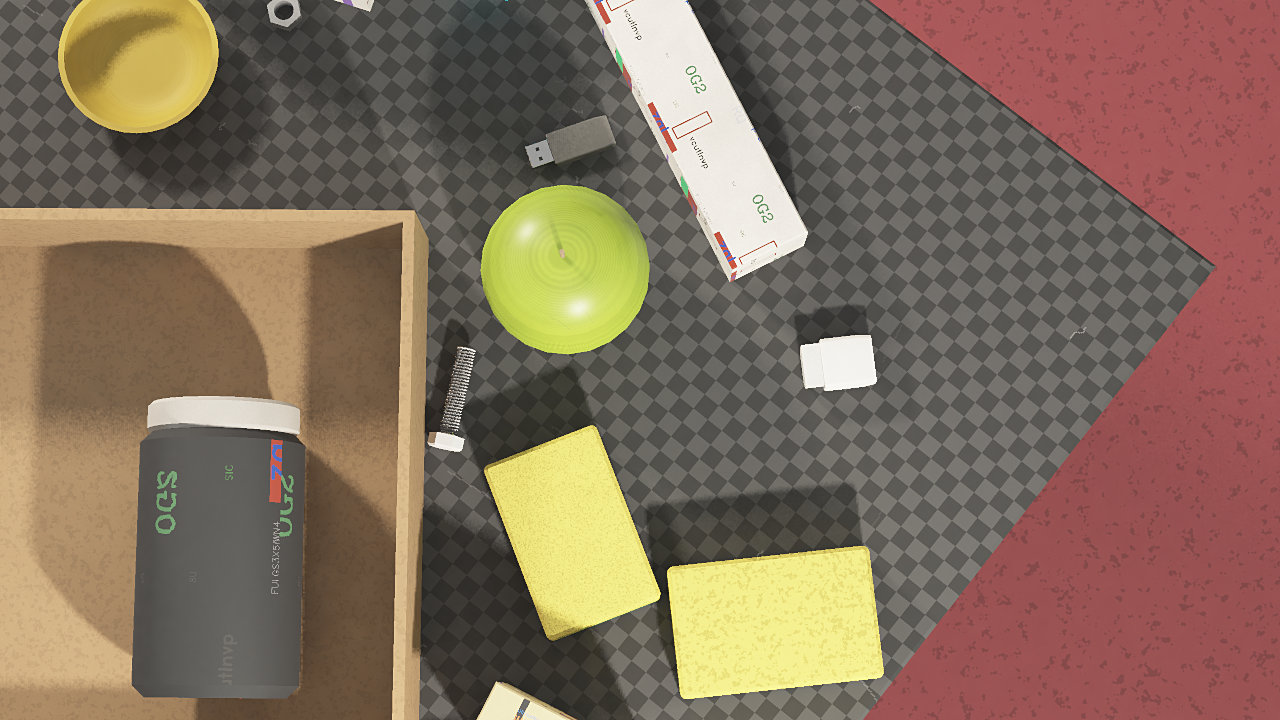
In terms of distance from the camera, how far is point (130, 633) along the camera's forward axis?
1235mm

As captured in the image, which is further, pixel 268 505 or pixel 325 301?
pixel 325 301

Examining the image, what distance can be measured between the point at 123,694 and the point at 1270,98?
1189 millimetres

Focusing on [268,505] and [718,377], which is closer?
[268,505]

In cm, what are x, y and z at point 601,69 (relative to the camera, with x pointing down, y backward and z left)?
(-15.1, -127.7, 2.0)

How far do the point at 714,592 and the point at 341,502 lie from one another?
7.71 inches

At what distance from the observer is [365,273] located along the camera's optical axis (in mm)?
1260

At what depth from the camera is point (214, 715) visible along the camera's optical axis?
1.229 meters

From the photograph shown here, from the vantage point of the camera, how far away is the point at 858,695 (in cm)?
123.2

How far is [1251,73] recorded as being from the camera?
2041mm

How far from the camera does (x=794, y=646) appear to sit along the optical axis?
3.950 ft

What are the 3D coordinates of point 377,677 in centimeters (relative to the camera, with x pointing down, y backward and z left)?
(15.9, -123.1, 13.2)

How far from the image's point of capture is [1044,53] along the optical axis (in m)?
2.044

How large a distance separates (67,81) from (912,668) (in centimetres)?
96.6

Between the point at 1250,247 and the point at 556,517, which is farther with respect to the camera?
the point at 1250,247

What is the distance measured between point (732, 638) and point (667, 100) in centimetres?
27.1

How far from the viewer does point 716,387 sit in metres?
1.254
